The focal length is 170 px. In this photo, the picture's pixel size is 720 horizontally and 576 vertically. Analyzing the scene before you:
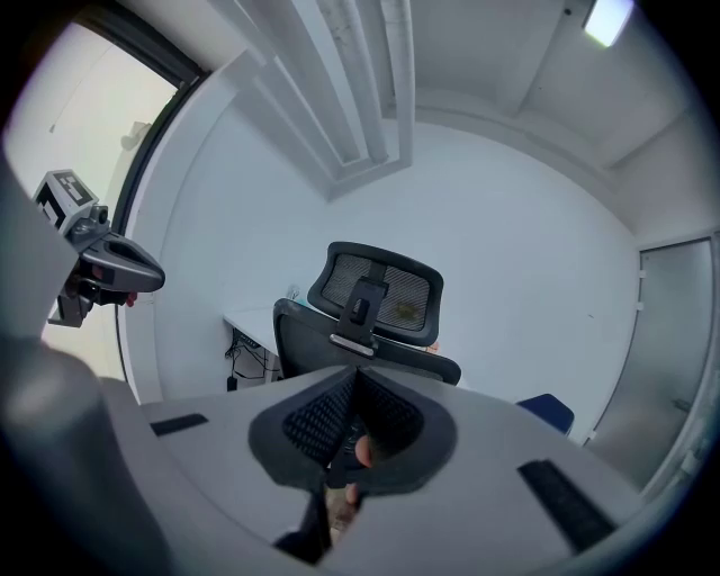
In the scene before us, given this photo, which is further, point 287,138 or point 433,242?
point 433,242

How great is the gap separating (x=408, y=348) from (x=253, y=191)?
0.866 metres

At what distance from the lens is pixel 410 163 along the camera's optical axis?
3.319 feet

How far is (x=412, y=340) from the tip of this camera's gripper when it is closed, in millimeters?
286

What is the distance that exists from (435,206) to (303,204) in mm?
845

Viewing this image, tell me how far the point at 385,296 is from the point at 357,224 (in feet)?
2.917

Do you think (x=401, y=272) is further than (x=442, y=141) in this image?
No

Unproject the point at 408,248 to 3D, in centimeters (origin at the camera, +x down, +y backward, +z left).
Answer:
(-25.6, -103.1, -28.6)

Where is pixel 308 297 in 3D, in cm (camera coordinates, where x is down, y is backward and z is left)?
(2.3, -43.1, 14.3)

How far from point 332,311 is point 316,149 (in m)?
1.069

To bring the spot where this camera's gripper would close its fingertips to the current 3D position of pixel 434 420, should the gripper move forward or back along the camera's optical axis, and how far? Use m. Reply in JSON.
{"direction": "back", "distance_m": 0.049}

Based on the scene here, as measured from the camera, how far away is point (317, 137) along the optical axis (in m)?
0.829

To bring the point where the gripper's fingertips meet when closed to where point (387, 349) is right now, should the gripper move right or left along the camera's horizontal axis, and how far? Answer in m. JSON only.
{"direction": "right", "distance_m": 0.056}

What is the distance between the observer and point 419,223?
1.017 m

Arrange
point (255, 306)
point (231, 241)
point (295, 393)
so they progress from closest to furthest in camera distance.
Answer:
point (295, 393) < point (231, 241) < point (255, 306)

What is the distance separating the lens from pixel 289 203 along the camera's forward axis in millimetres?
852

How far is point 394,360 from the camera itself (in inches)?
13.40

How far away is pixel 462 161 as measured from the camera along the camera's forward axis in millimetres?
945

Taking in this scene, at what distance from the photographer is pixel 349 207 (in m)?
1.131

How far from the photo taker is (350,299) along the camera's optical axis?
31.8 centimetres

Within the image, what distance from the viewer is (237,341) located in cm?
72.7

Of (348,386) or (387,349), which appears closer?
(348,386)

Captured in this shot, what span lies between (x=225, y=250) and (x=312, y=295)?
514mm

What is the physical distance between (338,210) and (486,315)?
47.61 inches

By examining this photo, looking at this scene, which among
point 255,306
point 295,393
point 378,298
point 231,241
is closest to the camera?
point 295,393

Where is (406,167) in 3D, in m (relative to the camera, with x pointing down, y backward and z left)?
(-0.871, -1.041, -0.309)

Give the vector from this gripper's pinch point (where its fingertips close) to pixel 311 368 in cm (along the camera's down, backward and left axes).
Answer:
(18.4, -35.8, 14.9)
